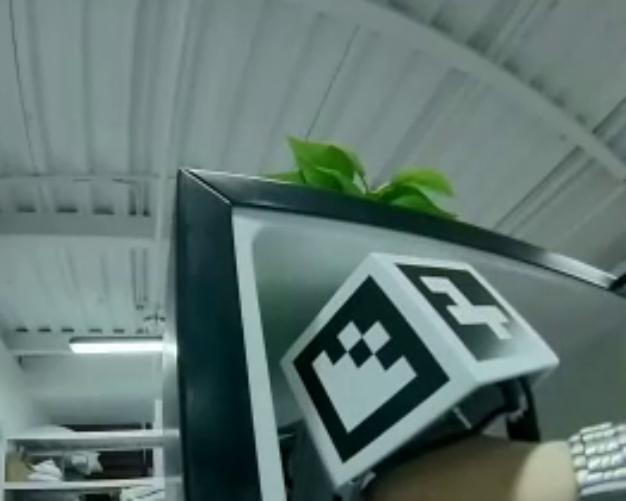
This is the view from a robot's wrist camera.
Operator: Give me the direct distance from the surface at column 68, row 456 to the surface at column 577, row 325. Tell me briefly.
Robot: Best guess: 13.3 ft.
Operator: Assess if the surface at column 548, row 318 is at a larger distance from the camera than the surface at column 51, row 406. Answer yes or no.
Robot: no
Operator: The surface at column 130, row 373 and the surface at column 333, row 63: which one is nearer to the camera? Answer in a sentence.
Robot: The surface at column 333, row 63 is in front.
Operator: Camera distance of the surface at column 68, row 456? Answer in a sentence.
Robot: I'd estimate 8.8 ft.
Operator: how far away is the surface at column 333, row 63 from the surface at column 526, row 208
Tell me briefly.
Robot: 6.6 ft
